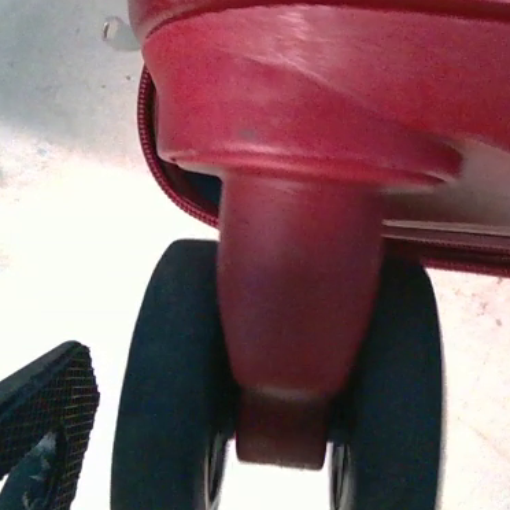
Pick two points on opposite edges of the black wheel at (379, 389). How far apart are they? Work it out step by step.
True size ≈ 1.3 cm
Edge pixels: (347, 389), (440, 389)
Apparent size = 440 − 347 = 93 px
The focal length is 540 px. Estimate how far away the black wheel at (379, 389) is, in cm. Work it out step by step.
Distance = focal length × true size / apparent size = 540 × 1.3 / 93 = 7.5 cm
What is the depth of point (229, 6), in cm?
6.1
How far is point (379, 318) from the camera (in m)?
0.079
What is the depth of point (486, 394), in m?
0.290
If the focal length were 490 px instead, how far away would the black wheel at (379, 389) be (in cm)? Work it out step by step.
Distance = focal length × true size / apparent size = 490 × 1.3 / 93 = 6.8 cm
